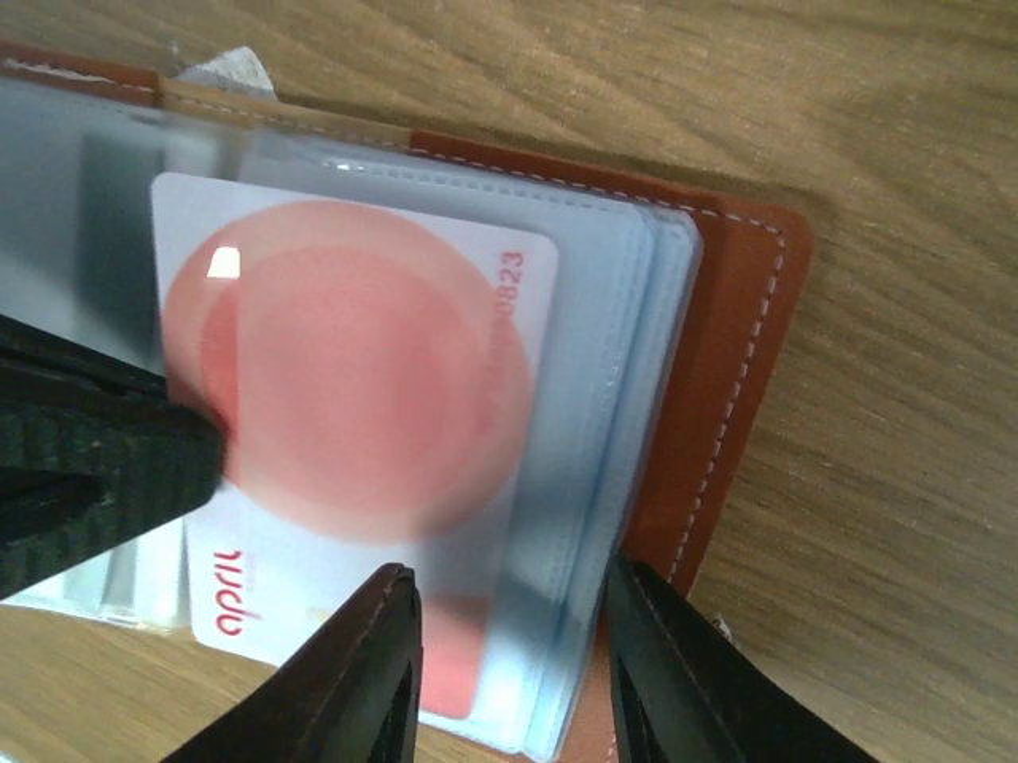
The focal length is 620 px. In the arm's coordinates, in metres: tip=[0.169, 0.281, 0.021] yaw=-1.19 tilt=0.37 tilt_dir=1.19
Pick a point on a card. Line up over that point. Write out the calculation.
Card: at (358, 342)
Spot straight below the gripper: (515, 596)
Gap right in the picture ≈ -0.019 m
Gap up in the picture ≈ 0.040 m
Picture right, in the arm's axes = (cos(yaw), sin(yaw)) = (cos(-1.19), sin(-1.19)) = (0.372, -0.928)
Picture up, in the arm's axes = (-sin(yaw), cos(yaw)) = (0.928, 0.372)
Move = gap right × picture right + gap up × picture up = -0.019 × (0.372, -0.928) + 0.040 × (0.928, 0.372) = (0.030, 0.033) m
Goal = tip + move = (0.169, 0.281) + (0.030, 0.033) = (0.199, 0.314) m
Length of the move = √(0.030² + 0.033²) = 0.045 m
Already lined up (within 0.02 m)? 0.045 ≥ 0.02, so no
